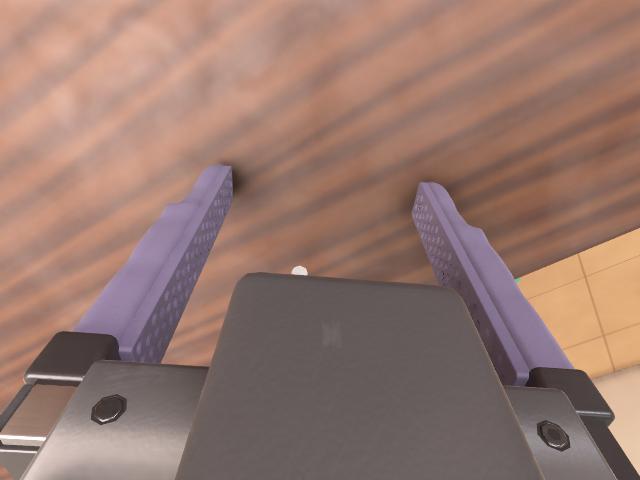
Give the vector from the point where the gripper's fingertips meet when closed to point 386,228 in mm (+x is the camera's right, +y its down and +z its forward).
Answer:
(30, 16, 15)

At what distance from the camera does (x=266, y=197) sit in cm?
17.3

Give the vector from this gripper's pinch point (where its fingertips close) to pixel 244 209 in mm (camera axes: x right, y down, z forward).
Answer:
(-38, 7, 10)

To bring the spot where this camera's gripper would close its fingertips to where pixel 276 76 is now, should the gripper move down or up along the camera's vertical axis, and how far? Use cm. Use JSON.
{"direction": "up", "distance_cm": 4.1}

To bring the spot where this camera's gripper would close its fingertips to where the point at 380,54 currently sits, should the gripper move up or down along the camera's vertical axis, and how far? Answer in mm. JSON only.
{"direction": "up", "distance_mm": 48}

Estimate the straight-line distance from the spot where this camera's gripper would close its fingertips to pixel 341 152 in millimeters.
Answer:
18

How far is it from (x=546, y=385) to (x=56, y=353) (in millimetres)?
97

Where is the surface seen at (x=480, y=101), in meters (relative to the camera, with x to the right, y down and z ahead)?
(0.064, -0.055, 0.150)

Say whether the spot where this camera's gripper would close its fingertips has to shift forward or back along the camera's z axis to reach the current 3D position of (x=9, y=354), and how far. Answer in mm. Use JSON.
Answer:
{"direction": "forward", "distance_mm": 65}

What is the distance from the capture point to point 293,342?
0.134 ft

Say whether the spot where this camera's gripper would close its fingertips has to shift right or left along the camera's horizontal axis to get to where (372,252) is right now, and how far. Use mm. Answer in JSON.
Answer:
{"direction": "right", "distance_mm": 24}

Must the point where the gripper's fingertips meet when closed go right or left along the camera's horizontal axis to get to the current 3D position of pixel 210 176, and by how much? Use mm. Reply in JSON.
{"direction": "left", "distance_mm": 45}

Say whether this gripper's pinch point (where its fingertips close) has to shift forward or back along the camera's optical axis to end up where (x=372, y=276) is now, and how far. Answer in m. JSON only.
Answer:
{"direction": "forward", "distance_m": 0.030}

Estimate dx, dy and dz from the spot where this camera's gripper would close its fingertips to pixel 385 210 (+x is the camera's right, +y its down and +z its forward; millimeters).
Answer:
(29, 8, 9)

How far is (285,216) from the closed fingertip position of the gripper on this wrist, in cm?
2.4

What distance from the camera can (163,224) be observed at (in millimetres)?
117

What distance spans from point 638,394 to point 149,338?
5.712 ft

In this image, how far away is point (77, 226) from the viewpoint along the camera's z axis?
182 mm

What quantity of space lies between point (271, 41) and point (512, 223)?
134 mm

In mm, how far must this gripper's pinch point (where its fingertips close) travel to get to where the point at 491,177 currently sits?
74
